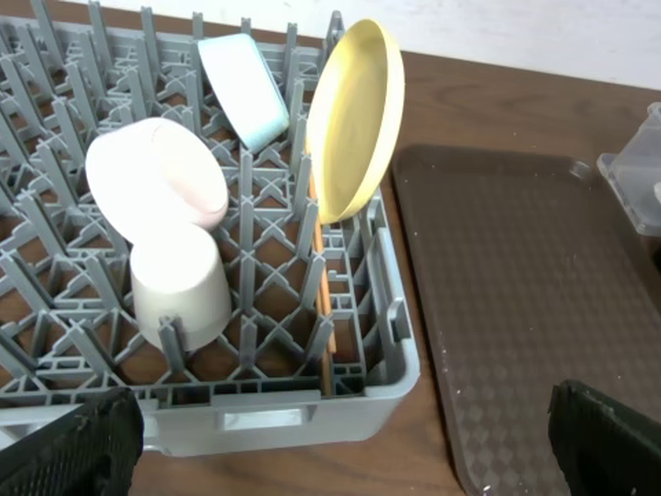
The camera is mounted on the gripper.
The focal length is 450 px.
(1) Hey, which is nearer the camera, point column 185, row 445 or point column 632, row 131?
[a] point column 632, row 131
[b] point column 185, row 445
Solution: b
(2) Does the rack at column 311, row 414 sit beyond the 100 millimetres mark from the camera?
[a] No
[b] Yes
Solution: b
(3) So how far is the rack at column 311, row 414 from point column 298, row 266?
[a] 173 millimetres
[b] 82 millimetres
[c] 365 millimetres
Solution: a
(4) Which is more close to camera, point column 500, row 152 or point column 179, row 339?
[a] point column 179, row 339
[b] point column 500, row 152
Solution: a
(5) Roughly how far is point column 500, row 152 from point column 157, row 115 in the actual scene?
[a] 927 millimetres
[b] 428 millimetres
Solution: b
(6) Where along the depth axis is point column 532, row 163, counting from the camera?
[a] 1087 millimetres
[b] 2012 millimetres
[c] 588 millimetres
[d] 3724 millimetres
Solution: c
